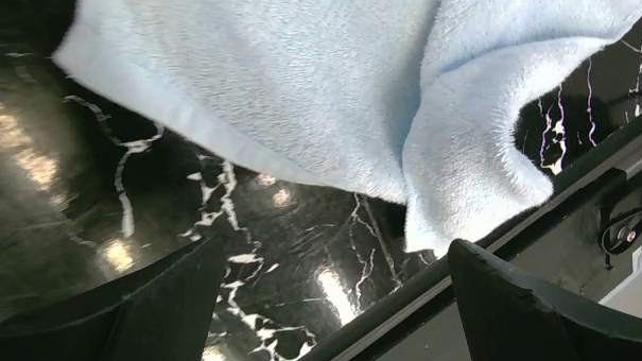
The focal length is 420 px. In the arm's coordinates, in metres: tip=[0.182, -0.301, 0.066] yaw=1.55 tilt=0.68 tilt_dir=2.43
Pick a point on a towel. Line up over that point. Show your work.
Towel: at (371, 67)
Where the gripper would land: (280, 199)
Offset right in the picture ≈ 0.044 m
Offset up in the picture ≈ 0.060 m
Picture right, in the arm's axes = (cos(yaw), sin(yaw)) = (cos(1.55), sin(1.55)) = (0.021, 1.000)
Picture up, in the arm's axes = (-sin(yaw), cos(yaw)) = (-1.000, 0.021)
Move = offset right * picture right + offset up * picture up = 0.044 * (0.021, 1.000) + 0.060 * (-1.000, 0.021) = (-0.059, 0.045) m
New position = tip + move = (0.182, -0.301) + (-0.059, 0.045) = (0.123, -0.256) m
Distance to move = sqrt((-0.059)^2 + 0.045^2) = 0.074 m
Lined up to begin with (within 0.02 m)? 0.074 >= 0.02, so no
